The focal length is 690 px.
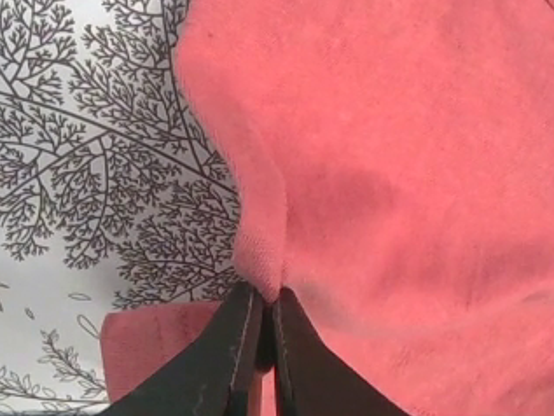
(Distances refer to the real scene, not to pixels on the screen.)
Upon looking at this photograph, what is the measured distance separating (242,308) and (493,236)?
10.7 centimetres

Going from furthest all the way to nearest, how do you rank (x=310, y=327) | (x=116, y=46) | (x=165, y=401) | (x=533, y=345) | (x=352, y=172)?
(x=533, y=345) > (x=352, y=172) > (x=116, y=46) > (x=310, y=327) > (x=165, y=401)

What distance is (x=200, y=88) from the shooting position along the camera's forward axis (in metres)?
0.169

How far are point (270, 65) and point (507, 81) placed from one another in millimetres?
67

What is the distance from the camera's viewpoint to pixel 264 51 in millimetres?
173

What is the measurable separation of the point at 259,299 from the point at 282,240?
0.087ft

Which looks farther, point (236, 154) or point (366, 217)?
point (366, 217)

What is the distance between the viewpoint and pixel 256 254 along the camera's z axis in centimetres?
15.6

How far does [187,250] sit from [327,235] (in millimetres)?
39

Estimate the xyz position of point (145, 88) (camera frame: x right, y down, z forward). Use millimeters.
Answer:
(-33, -30, 172)

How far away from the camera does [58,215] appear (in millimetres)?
179

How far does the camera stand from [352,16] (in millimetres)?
175

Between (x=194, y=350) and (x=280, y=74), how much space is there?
9.3cm

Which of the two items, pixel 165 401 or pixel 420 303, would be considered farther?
pixel 420 303

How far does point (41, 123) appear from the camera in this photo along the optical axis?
0.170 meters

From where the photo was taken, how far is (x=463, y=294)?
0.676ft

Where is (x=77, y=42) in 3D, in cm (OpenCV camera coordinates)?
(-4.8, -4.0, 16.5)

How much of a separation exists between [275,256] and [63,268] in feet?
0.210

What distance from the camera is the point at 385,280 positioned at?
19.6 centimetres

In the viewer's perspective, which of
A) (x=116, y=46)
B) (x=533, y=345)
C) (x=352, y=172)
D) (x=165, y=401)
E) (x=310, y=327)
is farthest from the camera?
(x=533, y=345)

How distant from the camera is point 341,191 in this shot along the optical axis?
189mm

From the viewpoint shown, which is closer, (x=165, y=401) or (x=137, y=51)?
(x=165, y=401)

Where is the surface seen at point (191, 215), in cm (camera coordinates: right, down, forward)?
(-2.3, 0.2, 18.6)
